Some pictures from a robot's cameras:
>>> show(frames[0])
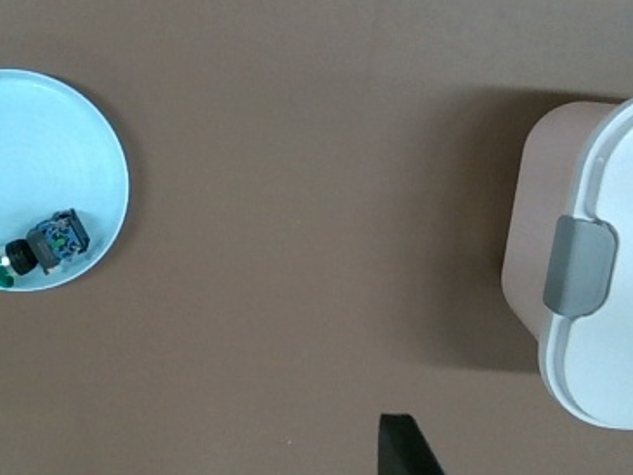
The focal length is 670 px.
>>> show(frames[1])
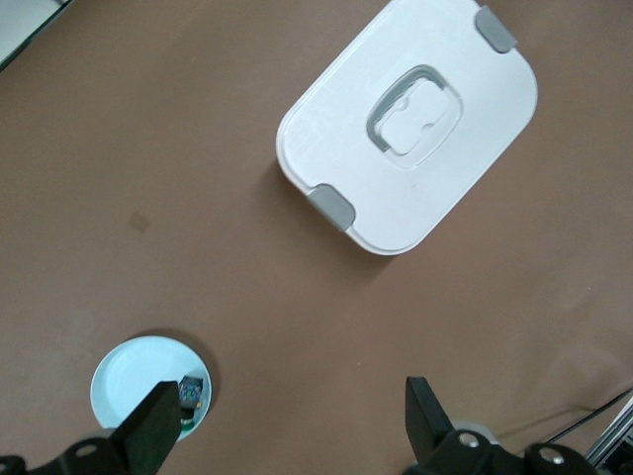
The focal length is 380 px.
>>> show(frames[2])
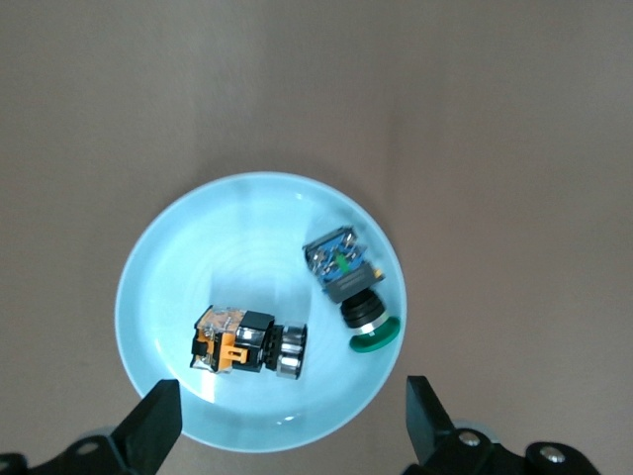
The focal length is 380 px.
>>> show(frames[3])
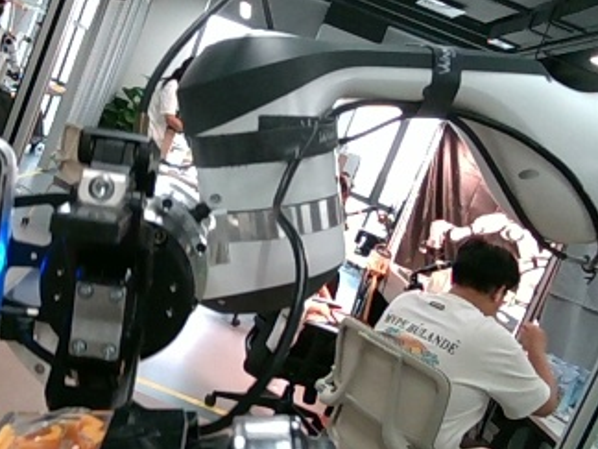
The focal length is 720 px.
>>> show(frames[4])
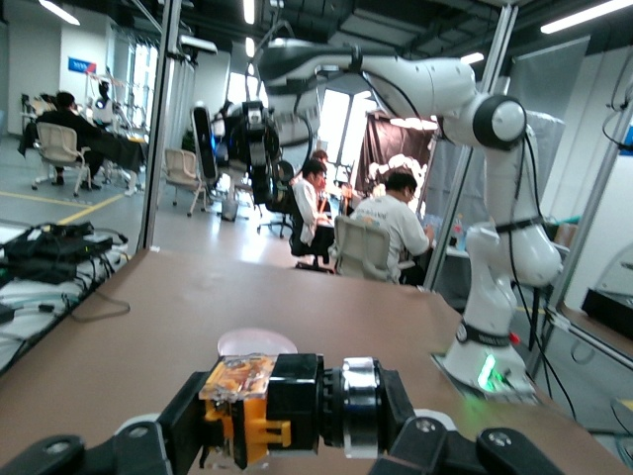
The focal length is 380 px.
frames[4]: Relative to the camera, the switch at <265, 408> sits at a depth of 0.130 m.
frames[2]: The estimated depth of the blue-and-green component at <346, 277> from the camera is 0.238 m.
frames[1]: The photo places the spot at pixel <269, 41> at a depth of 0.599 m.
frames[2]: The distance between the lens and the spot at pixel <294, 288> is 0.262 m.
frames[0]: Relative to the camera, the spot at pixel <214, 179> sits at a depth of 0.555 m.
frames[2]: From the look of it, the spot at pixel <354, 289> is 0.240 m from the camera.
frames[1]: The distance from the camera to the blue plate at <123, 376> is 0.615 m.
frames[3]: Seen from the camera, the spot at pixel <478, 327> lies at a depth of 2.354 m.
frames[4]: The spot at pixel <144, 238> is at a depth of 1.399 m.
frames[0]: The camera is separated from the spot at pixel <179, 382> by 0.609 m.
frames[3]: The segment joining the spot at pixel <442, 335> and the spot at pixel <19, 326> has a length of 2.127 m.
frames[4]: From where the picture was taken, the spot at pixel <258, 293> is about 1.252 m away.
